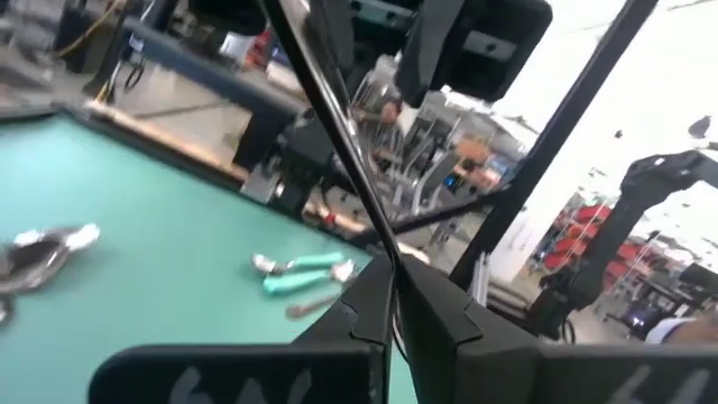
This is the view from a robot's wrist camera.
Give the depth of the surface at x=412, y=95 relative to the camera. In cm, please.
15.0 centimeters

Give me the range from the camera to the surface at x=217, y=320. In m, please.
0.333 meters

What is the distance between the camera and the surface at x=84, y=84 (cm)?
328.2 centimeters

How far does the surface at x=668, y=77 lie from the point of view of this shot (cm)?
336.3 centimeters

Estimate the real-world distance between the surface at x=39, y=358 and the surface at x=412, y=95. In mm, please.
275 millimeters

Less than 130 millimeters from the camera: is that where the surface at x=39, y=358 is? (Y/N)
N

